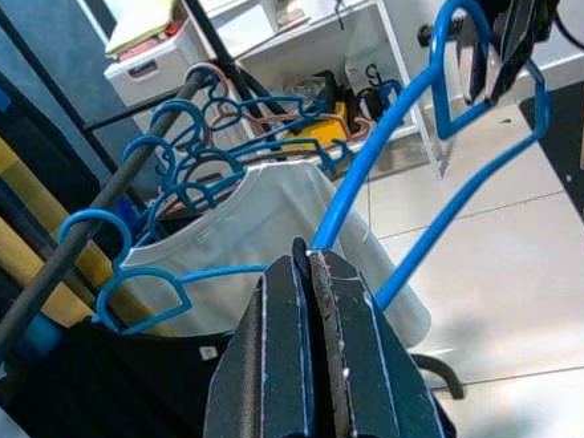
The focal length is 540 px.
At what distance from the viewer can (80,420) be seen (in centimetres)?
45.6

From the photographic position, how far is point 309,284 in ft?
0.306

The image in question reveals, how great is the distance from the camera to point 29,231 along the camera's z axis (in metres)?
0.466

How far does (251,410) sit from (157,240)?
1.653ft

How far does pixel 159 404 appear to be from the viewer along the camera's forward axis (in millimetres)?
476

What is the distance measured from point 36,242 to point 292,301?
0.444 metres

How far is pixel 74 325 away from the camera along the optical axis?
1.557ft

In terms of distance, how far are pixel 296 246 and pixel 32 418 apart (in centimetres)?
43.2

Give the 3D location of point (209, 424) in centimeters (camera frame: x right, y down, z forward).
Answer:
(-1.1, 2.7, 7.2)

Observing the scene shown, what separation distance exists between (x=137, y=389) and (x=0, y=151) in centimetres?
24.4

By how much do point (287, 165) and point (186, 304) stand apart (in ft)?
0.660

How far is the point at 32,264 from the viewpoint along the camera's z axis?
451 millimetres

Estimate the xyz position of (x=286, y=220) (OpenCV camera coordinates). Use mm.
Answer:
(-8, 1, 604)

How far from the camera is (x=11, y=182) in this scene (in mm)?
472

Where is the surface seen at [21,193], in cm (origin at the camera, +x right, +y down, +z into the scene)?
(-24.5, -2.4, 47.7)

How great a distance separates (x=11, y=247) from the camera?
44.4 cm

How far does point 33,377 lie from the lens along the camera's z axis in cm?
46.1
